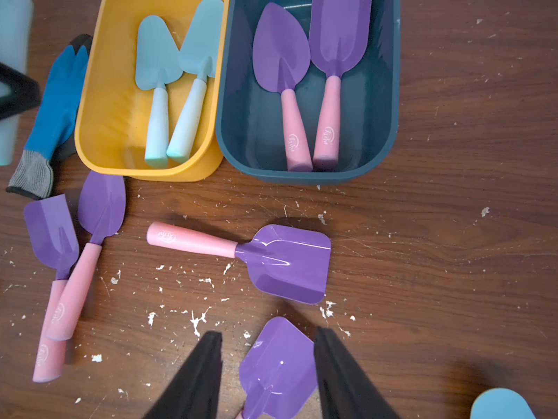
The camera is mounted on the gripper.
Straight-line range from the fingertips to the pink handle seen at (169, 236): 20.2 cm.
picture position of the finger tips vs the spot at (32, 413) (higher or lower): Higher.
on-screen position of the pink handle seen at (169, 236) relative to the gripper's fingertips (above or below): Above.
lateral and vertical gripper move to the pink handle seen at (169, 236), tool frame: Left: 10.3 cm, down: 5.7 cm.
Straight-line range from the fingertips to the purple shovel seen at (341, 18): 33.2 cm.
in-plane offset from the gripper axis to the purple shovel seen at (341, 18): Right: 9.5 cm, up: 15.3 cm.
